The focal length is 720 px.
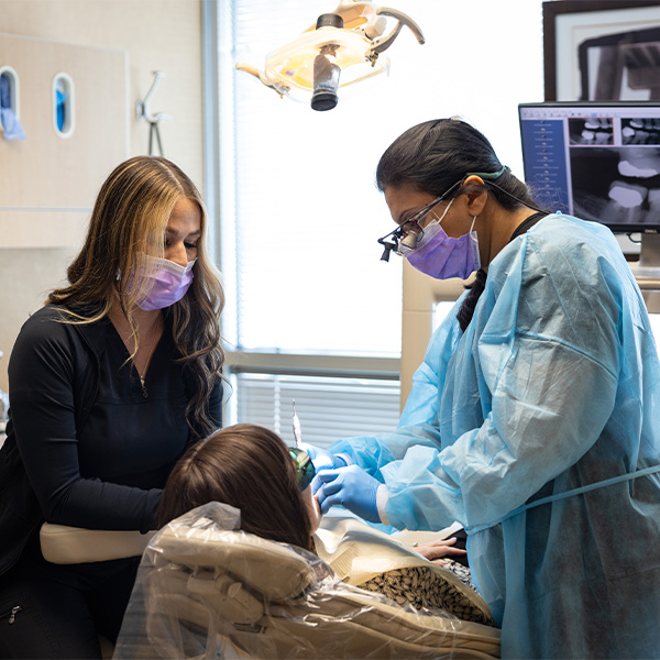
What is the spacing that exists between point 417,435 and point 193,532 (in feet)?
2.24

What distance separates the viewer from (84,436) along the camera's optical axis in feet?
4.63

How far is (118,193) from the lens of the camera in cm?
147

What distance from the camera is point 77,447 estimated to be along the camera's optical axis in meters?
1.41

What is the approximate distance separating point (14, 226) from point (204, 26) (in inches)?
57.0

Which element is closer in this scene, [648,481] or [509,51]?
[648,481]

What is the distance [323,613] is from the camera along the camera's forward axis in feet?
3.09

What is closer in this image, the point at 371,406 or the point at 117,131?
the point at 117,131

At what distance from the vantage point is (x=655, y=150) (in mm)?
1824

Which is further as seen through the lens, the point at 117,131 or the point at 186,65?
the point at 186,65

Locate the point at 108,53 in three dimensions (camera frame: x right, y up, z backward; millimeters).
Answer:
(-784, 978, -2559)

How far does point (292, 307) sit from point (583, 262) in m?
2.23

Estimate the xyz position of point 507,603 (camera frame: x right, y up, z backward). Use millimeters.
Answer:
(269, -414, -1096)

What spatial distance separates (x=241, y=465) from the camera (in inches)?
40.9

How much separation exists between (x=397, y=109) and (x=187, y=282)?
1725 mm

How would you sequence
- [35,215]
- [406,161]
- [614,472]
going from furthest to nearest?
[35,215] → [406,161] → [614,472]

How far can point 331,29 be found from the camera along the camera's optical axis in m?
1.32

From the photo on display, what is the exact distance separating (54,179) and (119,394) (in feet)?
4.11

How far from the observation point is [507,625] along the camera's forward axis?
1.09 meters

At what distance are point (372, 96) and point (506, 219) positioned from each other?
1863 millimetres

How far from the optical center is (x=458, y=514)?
1097mm

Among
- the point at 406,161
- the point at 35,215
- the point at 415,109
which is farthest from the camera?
the point at 415,109

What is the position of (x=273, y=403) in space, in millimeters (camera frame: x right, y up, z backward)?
(-260, -336, -3324)
